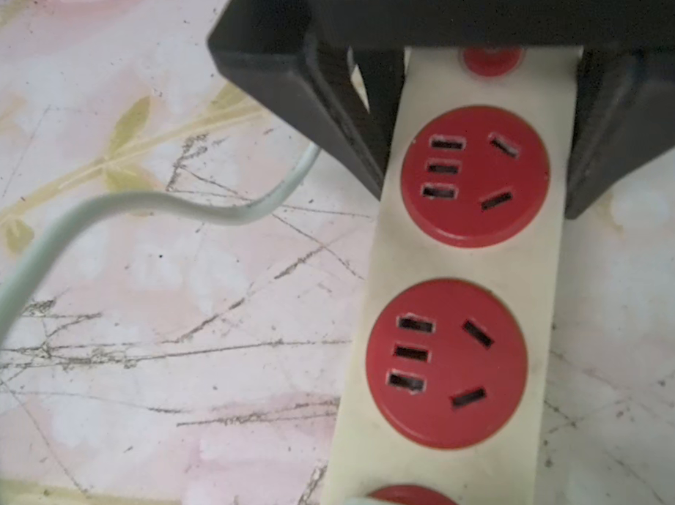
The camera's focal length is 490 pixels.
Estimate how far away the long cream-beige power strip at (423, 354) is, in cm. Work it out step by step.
Physical size ~ 4.7 cm
Edge pixels: (352, 347), (546, 368)
Apparent size = sqrt((546 - 352)**2 + (368 - 347)**2) = 195 px
Depth = focal length * physical size / apparent size = 490 * 4.7 / 195 = 11.8 cm
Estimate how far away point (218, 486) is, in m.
0.154
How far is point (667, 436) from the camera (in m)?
0.130
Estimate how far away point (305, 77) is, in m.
0.091
